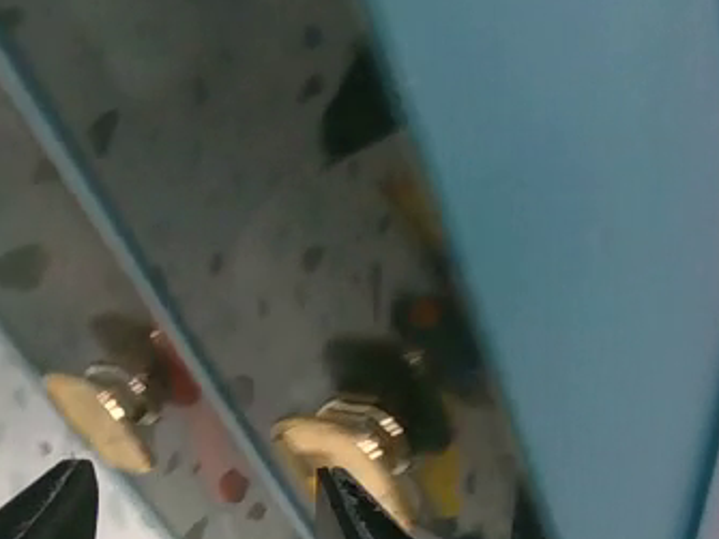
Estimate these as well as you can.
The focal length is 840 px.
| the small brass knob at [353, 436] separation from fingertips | 4 cm |
